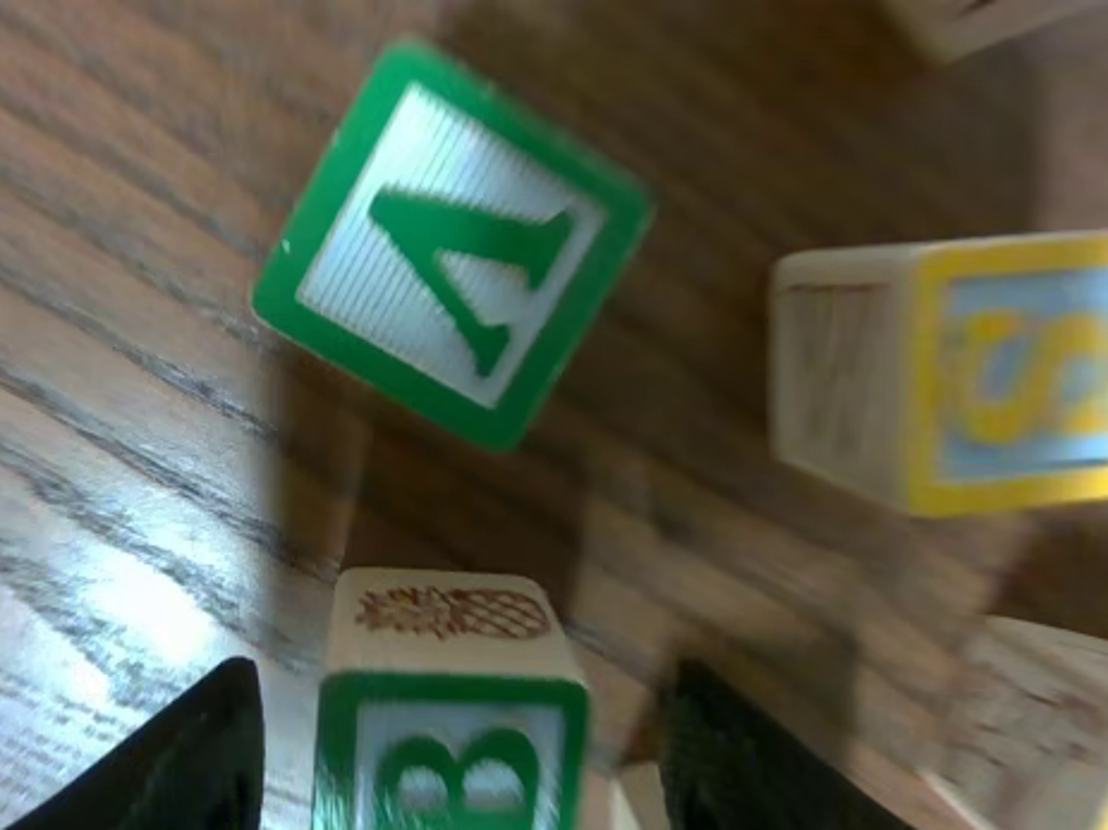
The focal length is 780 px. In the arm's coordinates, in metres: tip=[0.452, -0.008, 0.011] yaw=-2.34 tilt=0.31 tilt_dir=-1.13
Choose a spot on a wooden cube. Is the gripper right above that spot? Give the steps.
Wooden cube: pixel (972, 371)
Where the gripper would land: (448, 706)
Offset right in the picture: about 0.054 m
Offset up in the picture: about 0.042 m
Picture right, in the arm's axes = (cos(yaw), sin(yaw)) = (cos(-2.34), sin(-2.34)) = (-0.696, -0.718)
Picture up, in the arm's axes = (-sin(yaw), cos(yaw)) = (0.718, -0.696)
Move = offset right * picture right + offset up * picture up = 0.054 * (-0.696, -0.718) + 0.042 * (0.718, -0.696) = (-0.007, -0.068) m
New position = tip + move = (0.452, -0.008) + (-0.007, -0.068) = (0.445, -0.076) m
Distance to move = sqrt((-0.007)^2 + (-0.068)^2) = 0.068 m
Lined up (within 0.02 m)? 0.068 >= 0.02, so no
